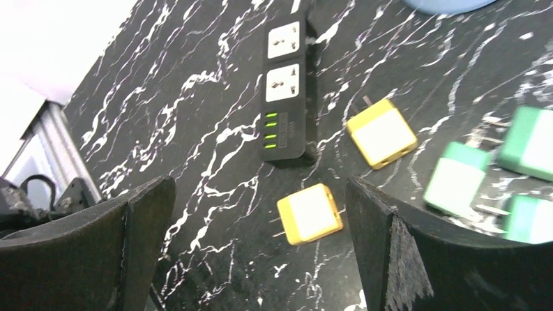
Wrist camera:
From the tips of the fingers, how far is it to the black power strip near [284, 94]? Roughly 16.0 cm
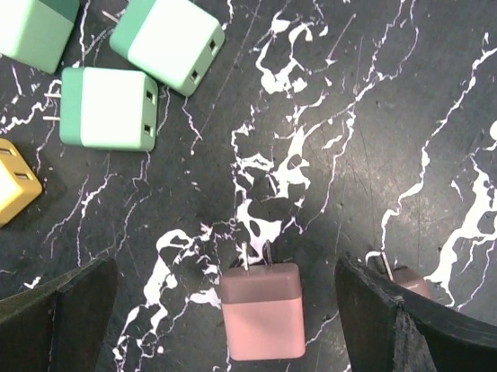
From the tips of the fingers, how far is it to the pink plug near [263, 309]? Roughly 5.8 cm
